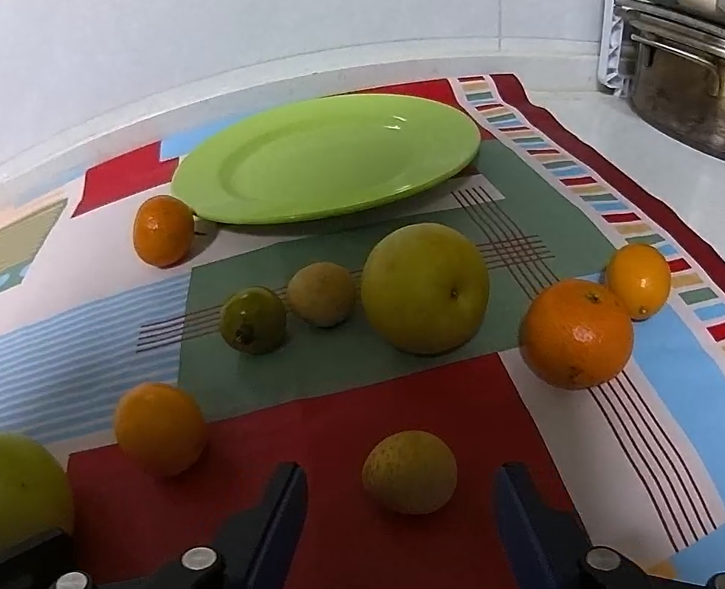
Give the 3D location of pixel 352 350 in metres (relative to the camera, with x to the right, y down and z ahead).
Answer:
(-0.004, 0.023, 0.185)

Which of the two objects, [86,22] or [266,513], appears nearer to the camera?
[266,513]

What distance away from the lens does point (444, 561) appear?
0.382ft

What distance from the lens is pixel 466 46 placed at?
424mm

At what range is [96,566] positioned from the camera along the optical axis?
0.398ft

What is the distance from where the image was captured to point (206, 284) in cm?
23.5

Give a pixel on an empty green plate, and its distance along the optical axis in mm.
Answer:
(319, 157), 328 mm

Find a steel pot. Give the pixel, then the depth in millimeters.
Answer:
(715,95), 285 millimeters

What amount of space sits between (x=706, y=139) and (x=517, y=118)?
18.4cm

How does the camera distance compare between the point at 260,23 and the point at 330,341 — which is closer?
the point at 330,341

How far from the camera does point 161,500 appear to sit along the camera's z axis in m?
0.141

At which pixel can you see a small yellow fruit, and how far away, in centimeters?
[409,471], 12.0 centimeters

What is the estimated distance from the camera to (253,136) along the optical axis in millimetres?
363

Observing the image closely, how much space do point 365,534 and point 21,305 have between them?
0.284 meters

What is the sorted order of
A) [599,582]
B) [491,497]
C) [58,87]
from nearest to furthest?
[599,582] → [491,497] → [58,87]

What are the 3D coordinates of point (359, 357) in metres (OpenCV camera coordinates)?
(-0.001, 0.025, 0.182)

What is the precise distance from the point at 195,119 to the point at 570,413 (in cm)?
41.3

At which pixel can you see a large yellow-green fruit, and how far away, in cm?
[425, 299], 15.3 cm

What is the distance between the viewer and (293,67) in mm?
407

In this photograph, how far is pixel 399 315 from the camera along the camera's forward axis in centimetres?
15.8
